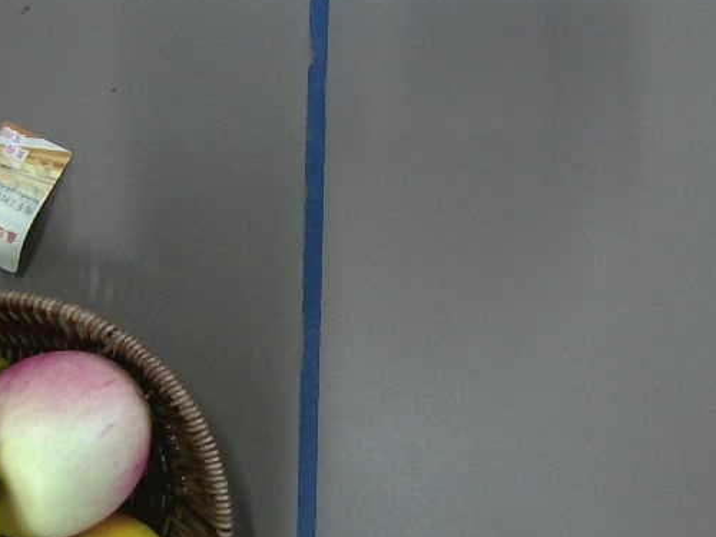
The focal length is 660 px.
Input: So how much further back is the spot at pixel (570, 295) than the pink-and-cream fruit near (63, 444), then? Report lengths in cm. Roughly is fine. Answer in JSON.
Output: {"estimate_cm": 5}
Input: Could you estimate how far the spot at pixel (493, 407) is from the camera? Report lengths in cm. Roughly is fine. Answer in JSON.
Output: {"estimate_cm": 35}
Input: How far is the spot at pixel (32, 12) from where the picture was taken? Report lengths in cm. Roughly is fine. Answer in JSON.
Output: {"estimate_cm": 36}
